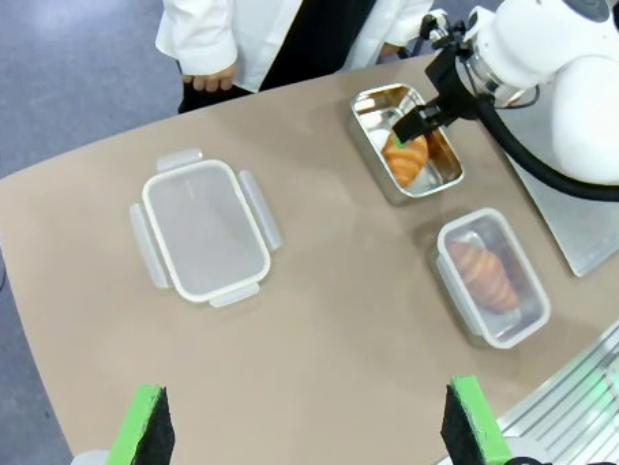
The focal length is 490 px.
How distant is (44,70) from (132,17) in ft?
1.409

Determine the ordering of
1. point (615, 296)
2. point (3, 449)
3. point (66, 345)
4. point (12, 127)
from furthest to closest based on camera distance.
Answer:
point (12, 127) > point (3, 449) > point (615, 296) > point (66, 345)

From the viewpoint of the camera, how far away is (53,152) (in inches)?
60.37

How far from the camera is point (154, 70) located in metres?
1.746

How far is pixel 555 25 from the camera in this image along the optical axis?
0.392 meters

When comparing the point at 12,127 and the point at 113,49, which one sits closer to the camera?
the point at 12,127

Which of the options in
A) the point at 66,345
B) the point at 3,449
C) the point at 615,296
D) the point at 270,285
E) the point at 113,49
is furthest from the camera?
the point at 113,49

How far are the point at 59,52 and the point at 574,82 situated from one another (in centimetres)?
185.1

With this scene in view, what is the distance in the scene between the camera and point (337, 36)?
815 millimetres

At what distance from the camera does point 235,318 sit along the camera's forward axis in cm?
60.9

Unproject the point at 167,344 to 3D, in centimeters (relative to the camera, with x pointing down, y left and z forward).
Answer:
(13.5, 17.4, 57.5)

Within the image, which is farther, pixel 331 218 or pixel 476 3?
pixel 476 3

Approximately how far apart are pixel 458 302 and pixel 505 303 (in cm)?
9.3

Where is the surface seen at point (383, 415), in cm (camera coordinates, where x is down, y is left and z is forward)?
(23.6, -9.7, 60.6)

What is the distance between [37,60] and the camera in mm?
1645

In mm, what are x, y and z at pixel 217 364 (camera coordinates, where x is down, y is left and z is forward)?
(160, 112, 581)

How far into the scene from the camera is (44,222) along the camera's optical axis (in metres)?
0.591

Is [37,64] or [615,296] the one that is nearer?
[615,296]

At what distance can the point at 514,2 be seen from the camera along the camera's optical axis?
41.7 centimetres

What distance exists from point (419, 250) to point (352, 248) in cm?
10.5

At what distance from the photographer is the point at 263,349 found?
23.70 inches

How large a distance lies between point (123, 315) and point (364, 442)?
343 mm

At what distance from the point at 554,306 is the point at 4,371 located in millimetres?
1439
